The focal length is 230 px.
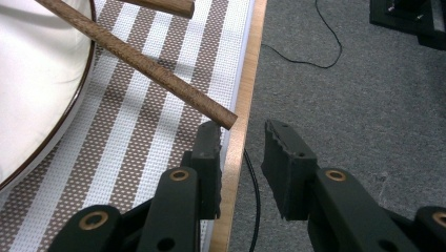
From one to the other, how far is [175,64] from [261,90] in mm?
762

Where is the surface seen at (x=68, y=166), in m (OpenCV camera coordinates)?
(-0.076, 0.020, 0.113)

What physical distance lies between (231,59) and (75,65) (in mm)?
87

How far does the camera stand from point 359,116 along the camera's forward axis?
869mm

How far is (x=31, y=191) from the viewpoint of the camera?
0.108m

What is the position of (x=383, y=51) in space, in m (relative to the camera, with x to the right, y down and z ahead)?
(0.701, -0.321, 0.987)

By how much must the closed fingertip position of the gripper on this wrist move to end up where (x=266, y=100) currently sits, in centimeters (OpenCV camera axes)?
(15.8, -10.2, 74.9)

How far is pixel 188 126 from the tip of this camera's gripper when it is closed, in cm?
3.1

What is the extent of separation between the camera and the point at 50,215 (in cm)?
10.5

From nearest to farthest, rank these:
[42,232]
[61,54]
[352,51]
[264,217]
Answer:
1. [42,232]
2. [61,54]
3. [264,217]
4. [352,51]

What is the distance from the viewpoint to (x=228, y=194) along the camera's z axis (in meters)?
0.131

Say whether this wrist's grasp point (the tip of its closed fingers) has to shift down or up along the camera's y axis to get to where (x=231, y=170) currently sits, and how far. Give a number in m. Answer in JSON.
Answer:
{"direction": "down", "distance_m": 0.020}

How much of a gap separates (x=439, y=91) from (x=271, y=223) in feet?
2.937

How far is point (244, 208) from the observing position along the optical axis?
731 mm

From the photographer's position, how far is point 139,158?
0.385 feet

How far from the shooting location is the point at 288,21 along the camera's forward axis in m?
1.000

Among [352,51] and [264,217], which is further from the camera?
[352,51]

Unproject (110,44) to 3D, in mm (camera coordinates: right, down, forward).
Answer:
(-43, -31, 87)

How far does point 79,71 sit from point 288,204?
113mm

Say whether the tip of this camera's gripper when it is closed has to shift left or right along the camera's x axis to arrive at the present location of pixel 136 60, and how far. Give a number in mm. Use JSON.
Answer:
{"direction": "left", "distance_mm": 40}

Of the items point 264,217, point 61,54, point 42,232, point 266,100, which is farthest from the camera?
point 266,100

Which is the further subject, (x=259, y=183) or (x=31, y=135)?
(x=259, y=183)

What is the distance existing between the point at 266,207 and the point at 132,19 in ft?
2.321

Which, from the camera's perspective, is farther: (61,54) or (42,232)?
(61,54)

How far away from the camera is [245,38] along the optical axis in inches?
6.01

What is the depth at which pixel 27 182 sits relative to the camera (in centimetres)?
10.9

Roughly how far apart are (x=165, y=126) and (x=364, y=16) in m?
1.259
